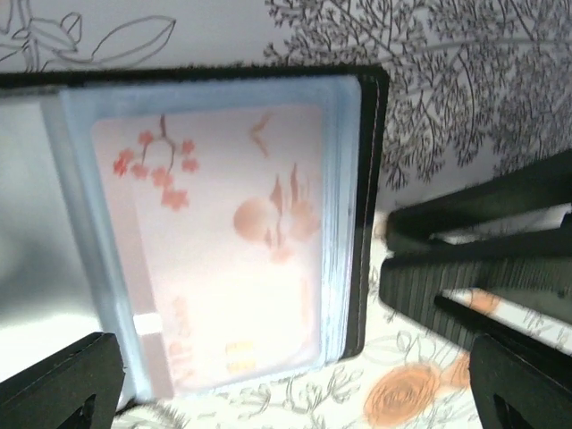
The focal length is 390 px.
[request] Depth of the surface at (312, 313) from the viewer?
[reply] About 12.7 cm.
[request] How far is the surface at (157, 266) from the surface at (312, 313)?
[reply] It comes to 5.2 cm.
[request] I want the one farther from the camera, the surface at (248, 288) or the surface at (164, 102).
[reply] The surface at (248, 288) lies farther out.
[request] Could you estimate how far the surface at (380, 62) is from the camera?
[reply] Its depth is about 10.9 cm.
